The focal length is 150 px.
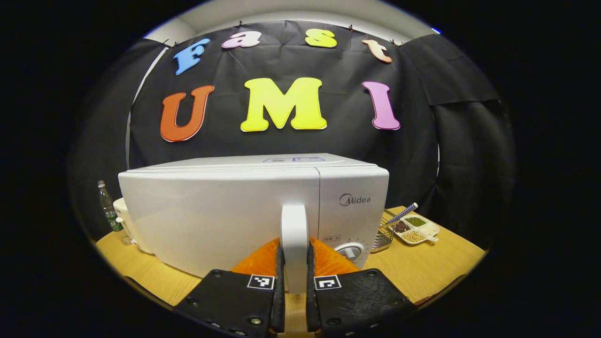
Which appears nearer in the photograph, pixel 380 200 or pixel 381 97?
pixel 380 200

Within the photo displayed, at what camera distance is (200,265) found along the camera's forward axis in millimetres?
132

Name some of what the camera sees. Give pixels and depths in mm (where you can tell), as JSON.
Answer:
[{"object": "wooden table", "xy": [423, 267]}, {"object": "wire basket", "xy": [383, 236]}, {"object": "white appliance", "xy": [122, 213]}, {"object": "striped stick", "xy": [402, 213], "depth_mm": 232}, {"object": "white microwave", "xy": [225, 211], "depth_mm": 122}]

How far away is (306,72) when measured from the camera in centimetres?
52.9

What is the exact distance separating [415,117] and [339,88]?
43.0cm

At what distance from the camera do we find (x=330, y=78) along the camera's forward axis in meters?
0.538

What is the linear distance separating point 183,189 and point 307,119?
0.515 metres

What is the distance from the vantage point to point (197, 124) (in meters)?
0.487

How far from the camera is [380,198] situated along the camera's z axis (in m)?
0.127

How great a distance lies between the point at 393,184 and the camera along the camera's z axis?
58.2 centimetres

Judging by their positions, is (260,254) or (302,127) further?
(302,127)

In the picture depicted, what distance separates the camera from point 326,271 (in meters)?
0.079

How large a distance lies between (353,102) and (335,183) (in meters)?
0.584

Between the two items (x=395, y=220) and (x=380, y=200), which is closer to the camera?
(x=380, y=200)

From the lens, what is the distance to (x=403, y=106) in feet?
1.818

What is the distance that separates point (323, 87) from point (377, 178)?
586mm

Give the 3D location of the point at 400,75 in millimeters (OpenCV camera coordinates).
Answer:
(573, -603, 521)

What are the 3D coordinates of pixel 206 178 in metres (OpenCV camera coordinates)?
(-0.083, 0.008, 0.118)
